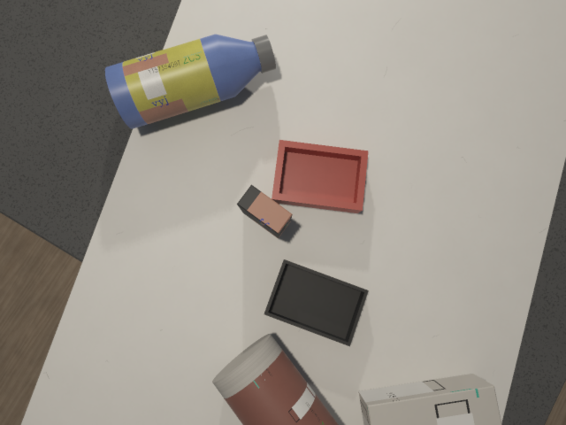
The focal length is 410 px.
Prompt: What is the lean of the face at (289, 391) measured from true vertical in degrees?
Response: 52

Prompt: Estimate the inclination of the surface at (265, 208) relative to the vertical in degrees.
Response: 90

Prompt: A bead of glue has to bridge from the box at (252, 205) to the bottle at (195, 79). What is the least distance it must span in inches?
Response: 3

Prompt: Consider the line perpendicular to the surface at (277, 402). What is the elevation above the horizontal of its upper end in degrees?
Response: 76

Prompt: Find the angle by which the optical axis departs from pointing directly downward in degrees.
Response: 7

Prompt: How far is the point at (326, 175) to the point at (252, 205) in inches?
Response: 4

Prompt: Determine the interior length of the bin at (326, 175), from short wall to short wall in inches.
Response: 3

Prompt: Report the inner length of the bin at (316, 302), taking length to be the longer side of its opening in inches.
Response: 3

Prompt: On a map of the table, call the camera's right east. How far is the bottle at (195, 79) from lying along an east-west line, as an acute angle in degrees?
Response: 18

